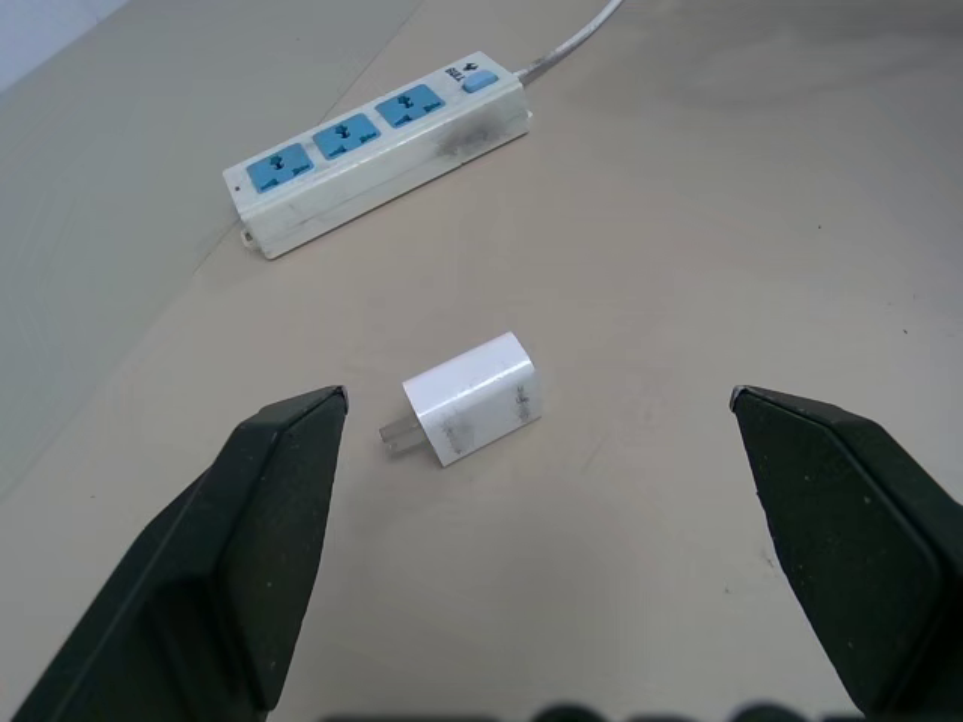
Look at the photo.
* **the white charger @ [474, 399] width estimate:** 1.4 in
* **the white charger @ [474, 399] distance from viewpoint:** 8.4 in
